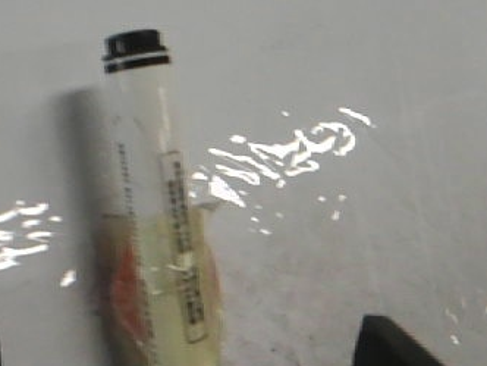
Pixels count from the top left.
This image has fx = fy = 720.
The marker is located two inches from the end effector's fingertips.
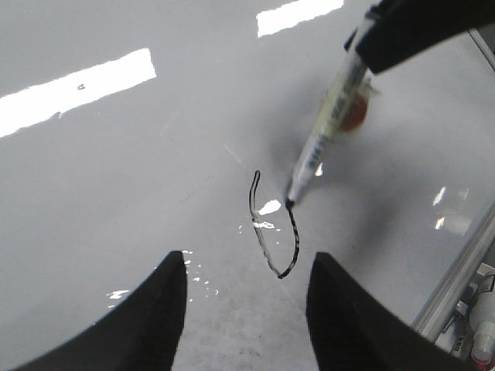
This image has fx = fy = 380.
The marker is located six inches from the end effector's fingertips.
